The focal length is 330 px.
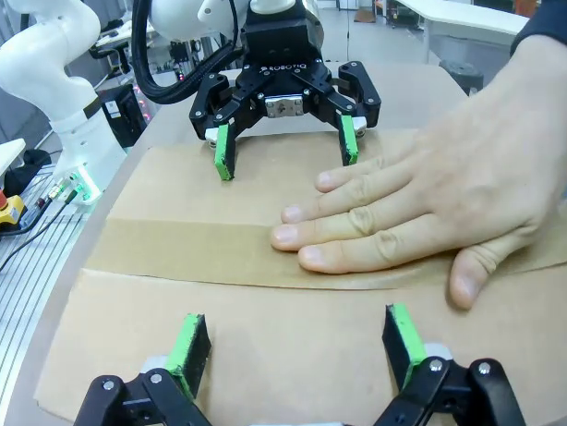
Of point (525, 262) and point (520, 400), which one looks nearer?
point (520, 400)

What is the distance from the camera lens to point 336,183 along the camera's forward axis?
213mm

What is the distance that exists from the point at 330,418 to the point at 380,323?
53 millimetres

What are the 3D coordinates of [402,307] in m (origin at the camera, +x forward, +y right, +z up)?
(0.140, 0.053, -0.042)

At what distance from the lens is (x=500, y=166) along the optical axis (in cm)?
14.1

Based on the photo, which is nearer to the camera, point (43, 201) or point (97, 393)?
point (97, 393)

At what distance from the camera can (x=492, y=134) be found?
14.7cm

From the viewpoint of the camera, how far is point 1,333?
42.2cm

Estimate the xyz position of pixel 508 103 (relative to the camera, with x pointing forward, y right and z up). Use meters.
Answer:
(0.144, 0.121, 0.060)

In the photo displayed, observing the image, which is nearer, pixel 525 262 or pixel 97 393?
pixel 97 393

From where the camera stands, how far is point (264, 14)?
0.778ft

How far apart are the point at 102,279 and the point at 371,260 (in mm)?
164

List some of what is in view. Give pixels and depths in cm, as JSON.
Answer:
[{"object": "tape", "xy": [179, 252], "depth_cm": 20.1}]

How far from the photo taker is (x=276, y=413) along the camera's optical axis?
12.8cm

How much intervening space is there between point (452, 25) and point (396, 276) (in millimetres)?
1385

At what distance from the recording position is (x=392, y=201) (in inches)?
6.90

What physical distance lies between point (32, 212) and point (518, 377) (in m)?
0.862

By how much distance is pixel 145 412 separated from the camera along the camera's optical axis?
101mm
